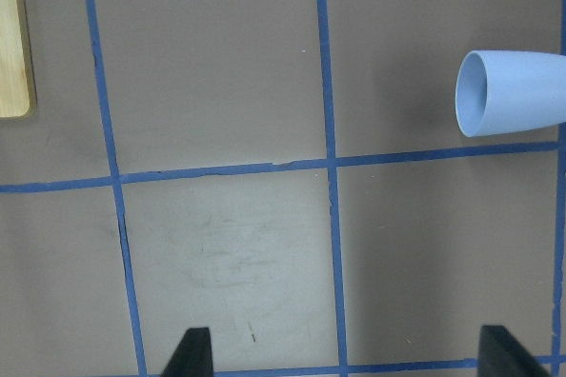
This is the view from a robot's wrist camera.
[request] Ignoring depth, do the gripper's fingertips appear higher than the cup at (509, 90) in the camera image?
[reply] no
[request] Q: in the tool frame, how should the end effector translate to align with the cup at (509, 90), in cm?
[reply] 15.4 cm to the right, 10.7 cm up
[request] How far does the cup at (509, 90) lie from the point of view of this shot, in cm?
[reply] 38.8 cm
